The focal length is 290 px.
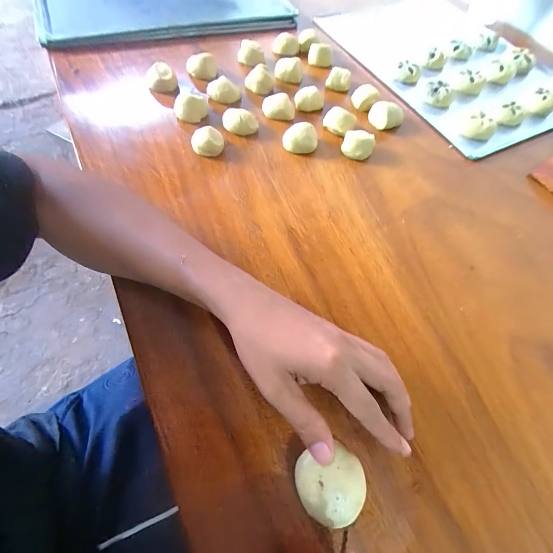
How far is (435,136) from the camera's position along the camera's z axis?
0.448m

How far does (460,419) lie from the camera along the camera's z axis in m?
0.252

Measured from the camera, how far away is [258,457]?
0.234 meters

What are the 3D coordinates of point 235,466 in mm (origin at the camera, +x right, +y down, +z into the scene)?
(-32, 150, 231)

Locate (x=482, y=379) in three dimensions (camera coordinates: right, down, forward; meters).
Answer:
(0.189, 0.095, 0.270)

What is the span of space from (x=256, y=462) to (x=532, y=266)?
35.8 cm

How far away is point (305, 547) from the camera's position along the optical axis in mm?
206

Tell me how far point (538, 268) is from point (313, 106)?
378mm

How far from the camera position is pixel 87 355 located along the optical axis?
3.277ft

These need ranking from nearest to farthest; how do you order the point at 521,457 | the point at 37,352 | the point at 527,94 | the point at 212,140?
1. the point at 521,457
2. the point at 212,140
3. the point at 527,94
4. the point at 37,352

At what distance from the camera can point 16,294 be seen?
108.3cm

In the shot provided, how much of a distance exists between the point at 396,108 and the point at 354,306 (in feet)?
1.046

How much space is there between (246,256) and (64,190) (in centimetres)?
17.4

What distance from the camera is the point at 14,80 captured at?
1705mm

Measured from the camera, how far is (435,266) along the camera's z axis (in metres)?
0.319

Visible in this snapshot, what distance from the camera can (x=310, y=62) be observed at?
49.7cm

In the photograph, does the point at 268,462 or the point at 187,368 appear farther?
the point at 187,368

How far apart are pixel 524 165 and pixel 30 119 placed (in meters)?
2.146

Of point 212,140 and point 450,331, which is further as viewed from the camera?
point 212,140

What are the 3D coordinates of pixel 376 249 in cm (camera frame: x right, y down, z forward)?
(11.2, -3.0, 32.7)

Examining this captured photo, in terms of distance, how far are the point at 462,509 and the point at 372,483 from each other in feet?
0.231

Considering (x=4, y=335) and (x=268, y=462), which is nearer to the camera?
(x=268, y=462)

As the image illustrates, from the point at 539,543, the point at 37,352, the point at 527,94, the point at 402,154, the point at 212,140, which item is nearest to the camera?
the point at 539,543
